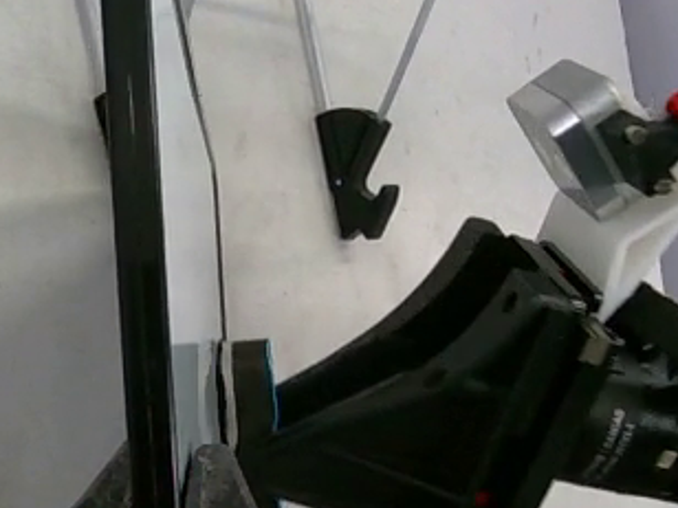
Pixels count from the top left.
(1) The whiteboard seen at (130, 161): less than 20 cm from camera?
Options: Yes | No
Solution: Yes
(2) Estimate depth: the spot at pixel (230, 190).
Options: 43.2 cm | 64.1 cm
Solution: 43.2 cm
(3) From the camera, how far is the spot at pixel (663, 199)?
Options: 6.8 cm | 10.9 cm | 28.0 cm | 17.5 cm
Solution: 28.0 cm
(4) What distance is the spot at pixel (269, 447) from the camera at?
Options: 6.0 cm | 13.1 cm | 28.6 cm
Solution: 28.6 cm
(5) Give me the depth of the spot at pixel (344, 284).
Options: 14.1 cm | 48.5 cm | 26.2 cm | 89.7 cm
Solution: 48.5 cm
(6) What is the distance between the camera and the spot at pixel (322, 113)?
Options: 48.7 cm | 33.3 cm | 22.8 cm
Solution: 48.7 cm
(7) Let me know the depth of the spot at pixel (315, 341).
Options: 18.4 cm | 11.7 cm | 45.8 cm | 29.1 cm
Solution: 45.8 cm
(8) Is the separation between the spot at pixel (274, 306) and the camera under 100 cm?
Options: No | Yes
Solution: Yes
